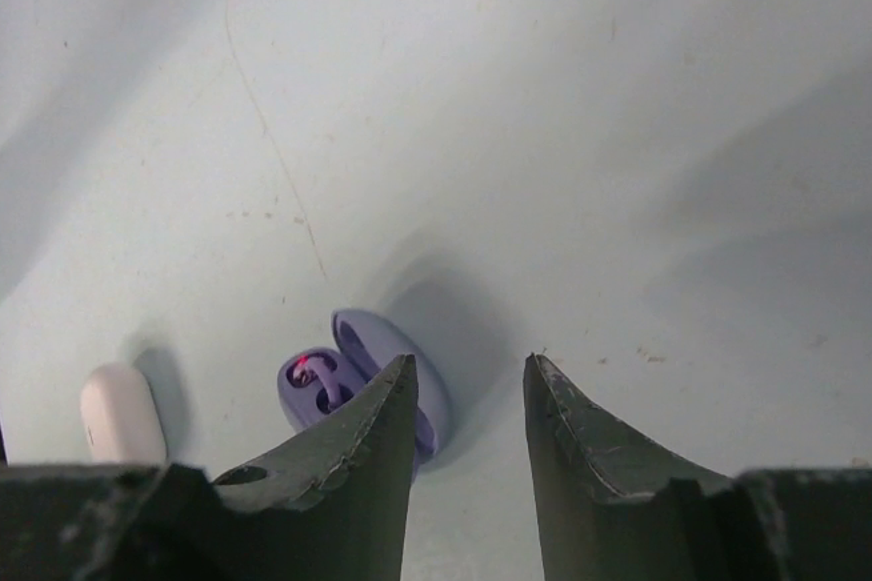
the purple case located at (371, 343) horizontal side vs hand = Left
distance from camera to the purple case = 199 mm
